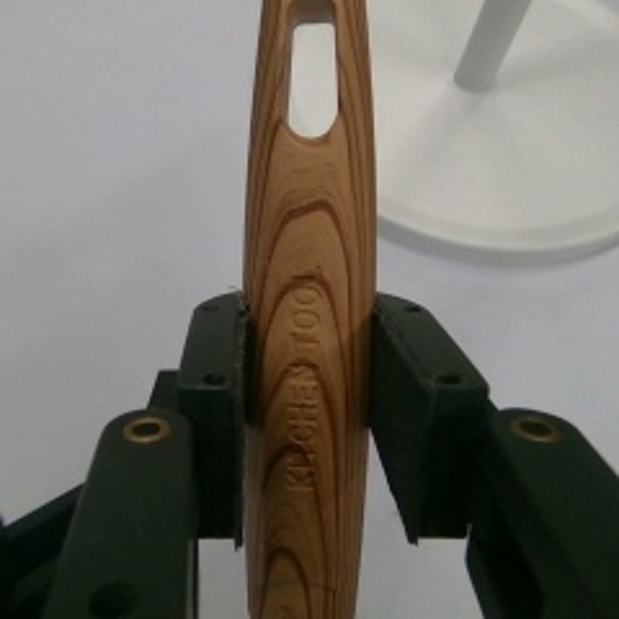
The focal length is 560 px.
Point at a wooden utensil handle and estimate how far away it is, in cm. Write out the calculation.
Location: (310, 321)
Edge pixels: (248, 309), (372, 309)
Size in the image = 372 - 248 = 124 px
Actual size ≈ 2.1 cm
Distance from the camera = focal length × actual size / size in the image = 560 × 2.1 / 124 = 9.5 cm
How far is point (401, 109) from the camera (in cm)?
27.4
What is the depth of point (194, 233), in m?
0.242
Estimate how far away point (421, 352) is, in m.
0.082
